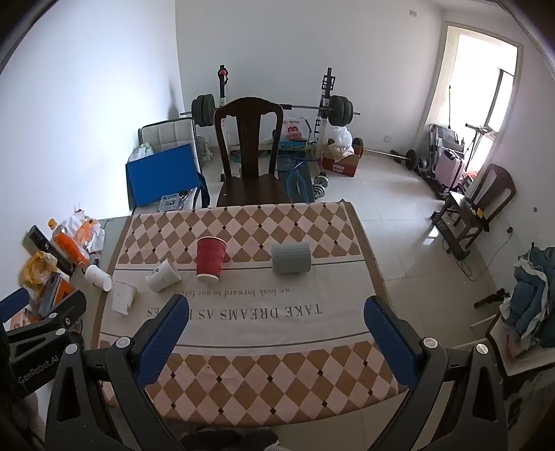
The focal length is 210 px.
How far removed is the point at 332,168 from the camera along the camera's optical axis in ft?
7.273

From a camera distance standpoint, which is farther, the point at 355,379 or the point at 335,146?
the point at 335,146

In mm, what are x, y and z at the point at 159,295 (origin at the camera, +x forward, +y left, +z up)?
(547, 344, -176)

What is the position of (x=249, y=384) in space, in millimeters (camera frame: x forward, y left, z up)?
(416, 62, -354)

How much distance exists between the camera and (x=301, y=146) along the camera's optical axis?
2.010 metres

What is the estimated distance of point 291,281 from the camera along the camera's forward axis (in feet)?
1.974

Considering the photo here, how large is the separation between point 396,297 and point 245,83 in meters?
2.413

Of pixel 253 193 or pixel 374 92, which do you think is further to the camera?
pixel 374 92

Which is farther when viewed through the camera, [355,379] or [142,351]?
[355,379]

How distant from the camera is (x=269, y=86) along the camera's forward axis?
187.2cm

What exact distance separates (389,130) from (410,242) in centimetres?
164.2

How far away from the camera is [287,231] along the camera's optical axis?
0.715 m

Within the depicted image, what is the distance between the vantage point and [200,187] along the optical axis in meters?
1.381

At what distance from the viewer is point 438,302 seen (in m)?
1.264

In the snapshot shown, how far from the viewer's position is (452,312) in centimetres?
119.9

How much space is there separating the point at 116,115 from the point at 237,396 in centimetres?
142.0

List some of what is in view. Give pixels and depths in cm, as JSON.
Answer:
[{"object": "grey ribbed cup", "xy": [290, 258], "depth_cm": 56.1}, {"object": "red ribbed paper cup", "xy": [211, 258], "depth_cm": 56.0}]

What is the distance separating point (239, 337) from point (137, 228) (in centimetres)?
56.4
